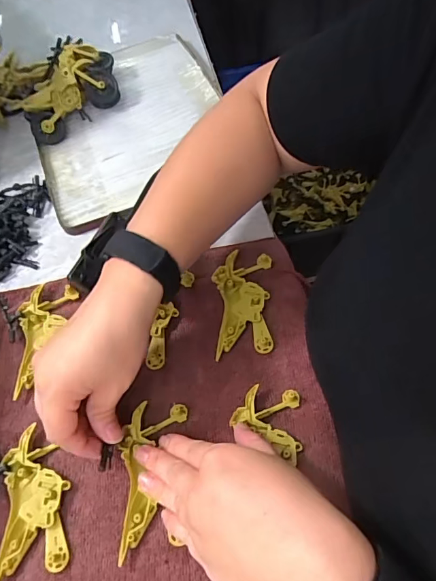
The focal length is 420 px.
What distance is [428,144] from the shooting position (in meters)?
0.232

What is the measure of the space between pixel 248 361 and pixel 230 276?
8.3 cm

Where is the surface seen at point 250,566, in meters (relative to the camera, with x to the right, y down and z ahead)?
(0.017, 0.137, 0.204)

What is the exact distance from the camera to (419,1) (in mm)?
224

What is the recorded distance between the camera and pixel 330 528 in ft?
0.649

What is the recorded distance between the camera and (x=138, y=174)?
49.2 centimetres

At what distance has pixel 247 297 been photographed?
381mm

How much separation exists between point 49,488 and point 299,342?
225mm

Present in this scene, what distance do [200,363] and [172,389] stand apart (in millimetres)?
32

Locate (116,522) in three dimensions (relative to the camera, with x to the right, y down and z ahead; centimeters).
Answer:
(-7.3, 16.9, 30.6)

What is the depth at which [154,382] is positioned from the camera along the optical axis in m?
0.358

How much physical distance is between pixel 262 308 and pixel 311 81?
0.614 feet

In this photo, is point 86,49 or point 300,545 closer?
point 300,545

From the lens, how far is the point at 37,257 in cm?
45.0

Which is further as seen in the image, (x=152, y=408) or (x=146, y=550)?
(x=152, y=408)

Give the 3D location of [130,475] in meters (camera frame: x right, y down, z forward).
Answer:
(-0.064, 0.139, 0.316)

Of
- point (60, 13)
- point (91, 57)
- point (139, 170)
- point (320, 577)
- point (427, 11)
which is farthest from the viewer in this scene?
point (60, 13)

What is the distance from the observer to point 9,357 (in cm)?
38.6

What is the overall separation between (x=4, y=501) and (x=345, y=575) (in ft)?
0.861

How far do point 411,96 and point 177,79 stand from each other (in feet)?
1.340

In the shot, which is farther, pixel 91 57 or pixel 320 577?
pixel 91 57

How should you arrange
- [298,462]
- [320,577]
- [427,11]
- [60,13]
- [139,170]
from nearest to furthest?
[320,577]
[427,11]
[298,462]
[139,170]
[60,13]

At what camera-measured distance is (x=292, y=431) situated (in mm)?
323
